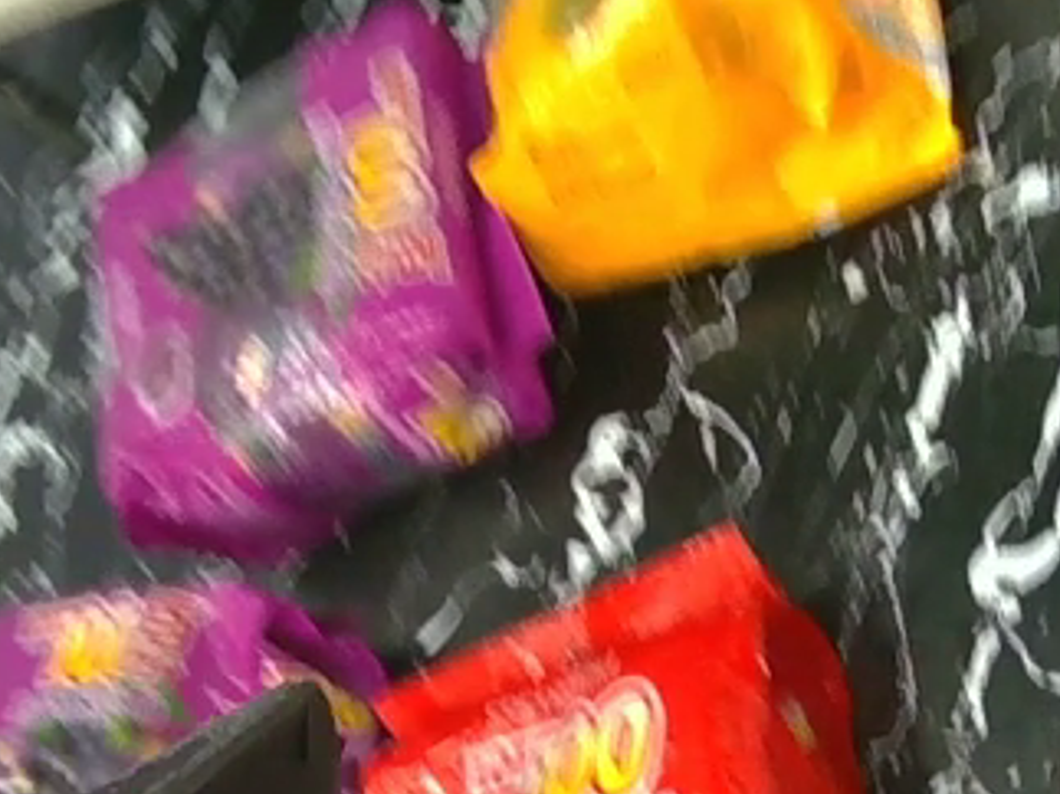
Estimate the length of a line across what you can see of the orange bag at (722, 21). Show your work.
Actual span: about 12.4 cm
Opposite edges: (497, 44), (935, 0)
Span in pixels = sqrt((935 - 497)^2 + (44 - 0)^2) = 440 px
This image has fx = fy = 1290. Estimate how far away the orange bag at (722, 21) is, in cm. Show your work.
Distance from the camera = focal length * actual span / span in pixels = 1290 * 12.4 / 440 = 36.4 cm
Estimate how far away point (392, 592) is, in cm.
43.0
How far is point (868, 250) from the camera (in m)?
0.38
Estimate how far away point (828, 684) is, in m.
0.33
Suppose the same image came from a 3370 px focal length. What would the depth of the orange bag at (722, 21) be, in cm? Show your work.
Distance from the camera = focal length * actual span / span in pixels = 3370 * 12.4 / 440 = 95.0 cm
